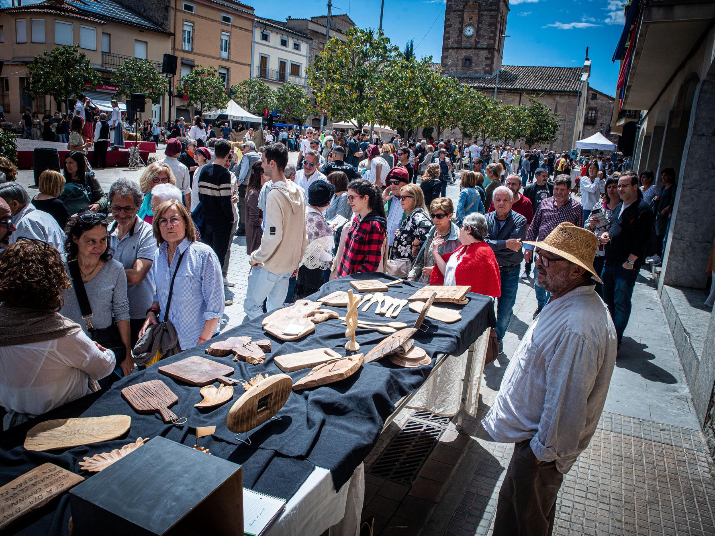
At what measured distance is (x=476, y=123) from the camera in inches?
1577

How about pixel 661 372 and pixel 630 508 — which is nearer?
pixel 630 508

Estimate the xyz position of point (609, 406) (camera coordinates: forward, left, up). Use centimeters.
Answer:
(469, -233, -128)

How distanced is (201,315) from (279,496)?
6.39 feet

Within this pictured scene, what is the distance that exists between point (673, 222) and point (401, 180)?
4.11 meters

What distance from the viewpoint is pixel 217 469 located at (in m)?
1.54

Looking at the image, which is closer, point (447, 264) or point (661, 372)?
point (447, 264)

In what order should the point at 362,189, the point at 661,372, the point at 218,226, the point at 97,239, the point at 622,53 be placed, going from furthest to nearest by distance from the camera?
the point at 622,53 > the point at 218,226 > the point at 661,372 > the point at 362,189 > the point at 97,239

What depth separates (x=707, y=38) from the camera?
21.5 ft

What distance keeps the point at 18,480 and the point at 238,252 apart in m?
7.61

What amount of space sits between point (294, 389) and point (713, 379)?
12.0ft

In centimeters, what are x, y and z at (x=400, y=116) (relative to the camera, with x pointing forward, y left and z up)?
(2095, -179, 633)

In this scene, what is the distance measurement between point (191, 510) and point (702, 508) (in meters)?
3.56

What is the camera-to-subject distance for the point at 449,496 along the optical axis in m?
3.40

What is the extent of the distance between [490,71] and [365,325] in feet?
203

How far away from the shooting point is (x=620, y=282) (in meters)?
5.62

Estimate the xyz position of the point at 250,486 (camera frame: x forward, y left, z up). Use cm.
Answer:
(185, 40, -81)

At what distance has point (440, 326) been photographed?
136 inches

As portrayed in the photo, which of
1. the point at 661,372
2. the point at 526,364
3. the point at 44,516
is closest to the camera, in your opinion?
the point at 44,516

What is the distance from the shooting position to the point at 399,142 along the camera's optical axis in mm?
23035

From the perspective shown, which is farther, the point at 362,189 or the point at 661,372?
the point at 661,372

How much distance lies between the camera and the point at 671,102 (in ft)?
34.4

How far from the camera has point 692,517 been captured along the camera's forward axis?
333cm
